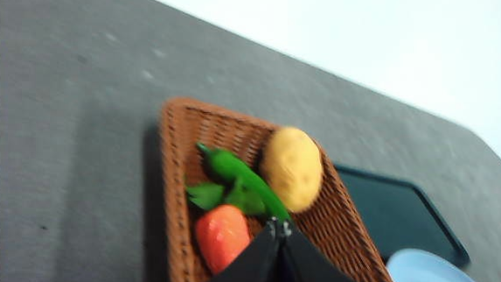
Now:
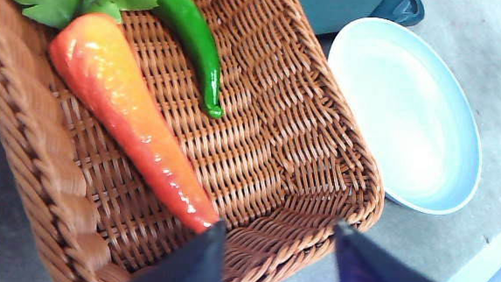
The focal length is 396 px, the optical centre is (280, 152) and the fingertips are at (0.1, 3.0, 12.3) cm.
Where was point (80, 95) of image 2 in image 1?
[208, 255]
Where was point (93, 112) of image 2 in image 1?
[211, 269]
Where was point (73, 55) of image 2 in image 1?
[212, 225]
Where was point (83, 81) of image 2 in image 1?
[214, 243]
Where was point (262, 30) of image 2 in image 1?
[333, 239]
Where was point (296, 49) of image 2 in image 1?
[359, 253]
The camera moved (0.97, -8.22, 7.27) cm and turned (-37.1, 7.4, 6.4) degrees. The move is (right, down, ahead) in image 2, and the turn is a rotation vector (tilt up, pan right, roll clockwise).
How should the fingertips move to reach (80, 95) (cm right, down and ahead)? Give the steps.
In image 1: (208, 255)
Lens distortion: small
Without the rotation = (208, 255) rotated by (37.1, -7.4, -6.4) degrees = (145, -1)
Parallax in y = -1 - 95 = -96 px
Pixels from centre = -1 - 152 = -153 px
Depth = (focal length * move down - pixels from centre * move ahead) / parallax = (396 * (-8.22) - (-153) * 7.27) / (-96) = (-3255.12 - (-1112.31)) / (-96) = -2142.81 / (-96) = 22.3 cm
Right of the camera = (x - centre x) * depth / focal length = (80 - 280) * 22.3 / 396 = -11.3 cm
Down from the camera = (y - centre y) * depth / focal length = (95 - 152) * 22.3 / 396 = -3.2 cm
From the fingertips = (right, down, depth) - fingertips = (-11.3, -3.2, 22.3) - (0.1, 3.0, 12.3) = (-11.4, -6.2, 10.0) cm
Is that point where the fingertips would close? no
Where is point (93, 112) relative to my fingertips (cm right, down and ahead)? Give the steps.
In image 1: (211, 269)
Lens distortion: small
Without the rotation = (211, 269) rotated by (37.1, -7.4, -6.4) degrees = (152, 13)
Parallax in y = 13 - 112 = -99 px
Pixels from centre = 13 - 152 = -139 px
Depth = (focal length * move down - pixels from centre * move ahead) / parallax = (396 * (-8.22) - (-139) * 7.27) / (-99) = (-3255.12 - (-1010.53)) / (-99) = -2244.59 / (-99) = 22.7 cm
Right of the camera ≈ -10.6 cm
Down from the camera ≈ -2.2 cm
From the fingertips = (right, down, depth) - fingertips = (-10.6, -2.2, 22.7) - (0.1, 3.0, 12.3) = (-10.7, -5.2, 10.4) cm
Is that point where the fingertips would close? no
